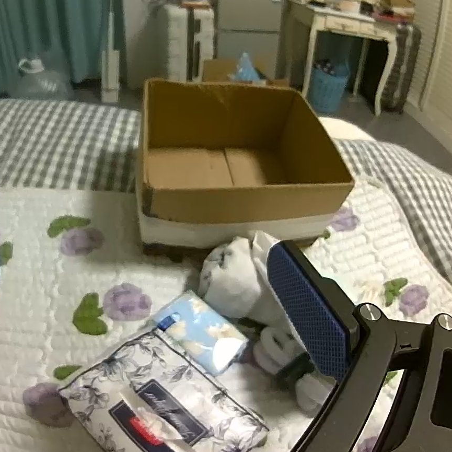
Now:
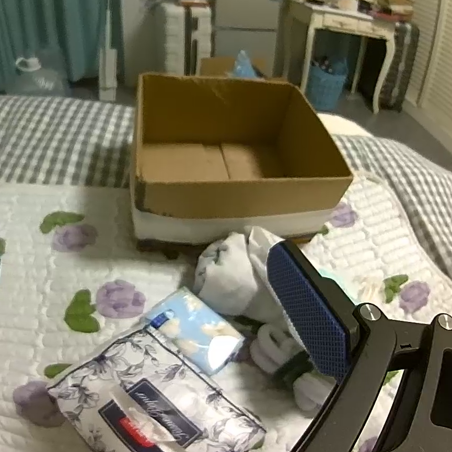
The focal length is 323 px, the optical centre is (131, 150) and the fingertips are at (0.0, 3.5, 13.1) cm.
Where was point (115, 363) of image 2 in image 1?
[124, 365]
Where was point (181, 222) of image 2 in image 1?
[186, 227]
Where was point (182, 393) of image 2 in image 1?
[189, 393]
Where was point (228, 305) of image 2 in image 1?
[232, 308]
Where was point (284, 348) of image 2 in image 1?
[286, 350]
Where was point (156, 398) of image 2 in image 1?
[164, 398]
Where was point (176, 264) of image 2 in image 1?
[181, 268]
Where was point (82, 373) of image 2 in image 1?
[92, 375]
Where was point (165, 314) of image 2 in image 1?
[171, 317]
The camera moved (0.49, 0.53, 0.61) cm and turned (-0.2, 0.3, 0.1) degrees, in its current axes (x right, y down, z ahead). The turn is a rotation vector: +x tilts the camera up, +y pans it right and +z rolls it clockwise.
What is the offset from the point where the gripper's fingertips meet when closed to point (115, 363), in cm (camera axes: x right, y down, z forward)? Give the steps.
Same point in image 1: (124, 365)
Lens distortion: too large to triangulate
Depth by eye ≈ 16.8 cm
Right of the camera ≈ -1.0 cm
Down from the camera ≈ 13.1 cm
From the fingertips = (right, down, depth) − fingertips = (-1.0, 13.1, 16.8) − (0.0, 3.5, 13.1) = (-1.0, 9.6, 3.7) cm
Between the fingers? no
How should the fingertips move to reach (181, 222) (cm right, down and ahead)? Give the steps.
Same point in image 1: (186, 227)
Lens distortion: small
Without the rotation = (186, 227) rotated by (0.2, -0.3, -0.1) degrees = (184, 226)
Parallax in y = 226 − 222 = 4 px, too small to triangulate
Depth by eye ≈ 28.6 cm
Right of the camera ≈ 4.6 cm
Down from the camera ≈ 6.5 cm
From the fingertips = (right, down, depth) − fingertips = (4.6, 6.5, 28.6) − (0.0, 3.5, 13.1) = (4.6, 3.0, 15.5) cm
Between the fingers? no
